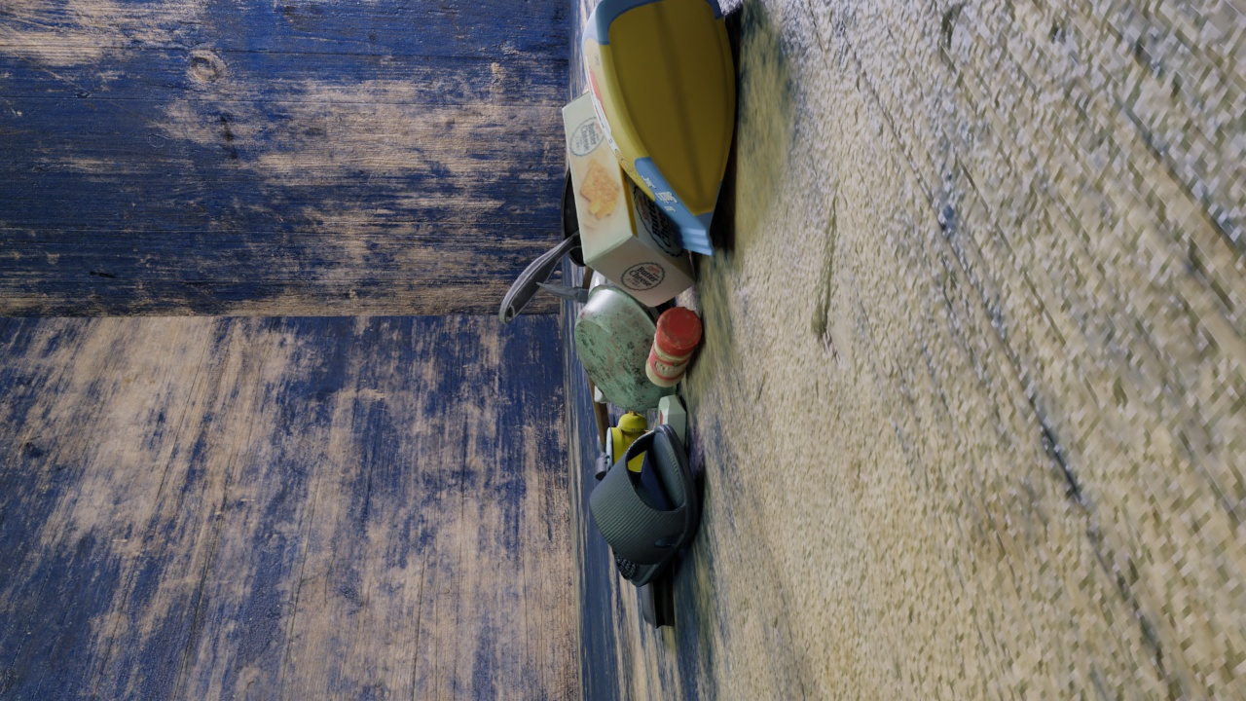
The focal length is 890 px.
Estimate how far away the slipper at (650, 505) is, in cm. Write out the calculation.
Edges: (669, 425), (636, 586)
Actual span across the line of sight ≈ 16.7 cm
Apparent span = √((669 − 636)² + (586 − 425)²) = 164 px
Depth = focal length × actual span / apparent span = 890 × 16.7 / 164 = 90.6 cm
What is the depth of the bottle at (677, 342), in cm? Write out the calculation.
Edges: (688, 308), (655, 385)
Actual span across the line of sight ≈ 8.0 cm
Apparent span = √((688 − 655)² + (385 − 308)²) = 84 px
Depth = focal length × actual span / apparent span = 890 × 8.0 / 84 = 84.8 cm
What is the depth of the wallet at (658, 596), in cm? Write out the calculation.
Edges: (669, 564), (671, 626)
Actual span across the line of sight ≈ 7.3 cm
Apparent span = √((671 − 669)² + (626 − 564)²) = 62 px
Depth = focal length × actual span / apparent span = 890 × 7.3 / 62 = 104.8 cm
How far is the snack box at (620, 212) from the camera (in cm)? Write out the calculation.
Edges: (563, 109), (681, 294)
Actual span across the line of sight ≈ 21.5 cm
Apparent span = √((681 − 563)² + (294 − 109)²) = 219 px
Depth = focal length × actual span / apparent span = 890 × 21.5 / 219 = 87.4 cm
